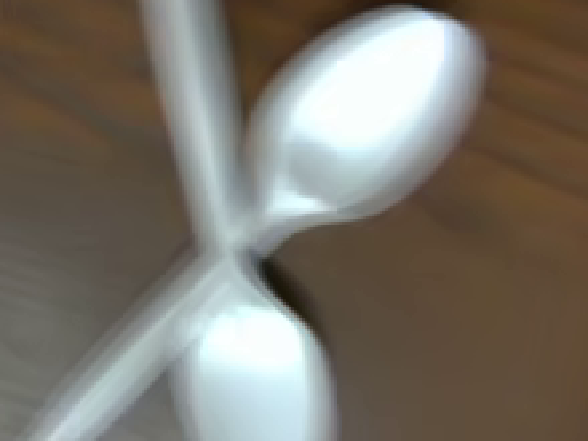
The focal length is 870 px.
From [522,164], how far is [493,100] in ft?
0.065

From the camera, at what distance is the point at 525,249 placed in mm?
253

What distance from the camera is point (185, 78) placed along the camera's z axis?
231 millimetres

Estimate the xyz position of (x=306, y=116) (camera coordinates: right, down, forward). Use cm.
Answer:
(0.2, -2.7, 23.0)

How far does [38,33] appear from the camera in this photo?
0.224 metres

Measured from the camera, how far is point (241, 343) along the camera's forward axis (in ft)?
0.791

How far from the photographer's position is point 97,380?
0.243 metres

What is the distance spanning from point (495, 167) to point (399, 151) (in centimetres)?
3.1

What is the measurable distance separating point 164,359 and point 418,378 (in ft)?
0.238

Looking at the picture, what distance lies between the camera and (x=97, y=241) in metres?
0.236

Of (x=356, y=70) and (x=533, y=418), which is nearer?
(x=356, y=70)

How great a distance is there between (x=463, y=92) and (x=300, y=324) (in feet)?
0.252

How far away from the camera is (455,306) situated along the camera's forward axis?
0.831 feet

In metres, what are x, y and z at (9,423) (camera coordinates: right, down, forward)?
(-0.082, 0.059, 0.242)

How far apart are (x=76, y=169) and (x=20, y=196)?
17mm

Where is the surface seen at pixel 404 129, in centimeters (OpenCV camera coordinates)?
(2.8, -2.4, 23.1)

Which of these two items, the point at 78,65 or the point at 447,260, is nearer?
the point at 78,65

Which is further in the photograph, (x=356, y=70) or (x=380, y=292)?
(x=380, y=292)

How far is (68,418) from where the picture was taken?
0.800 feet

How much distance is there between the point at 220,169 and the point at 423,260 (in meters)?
0.062

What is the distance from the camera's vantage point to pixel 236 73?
23.3cm
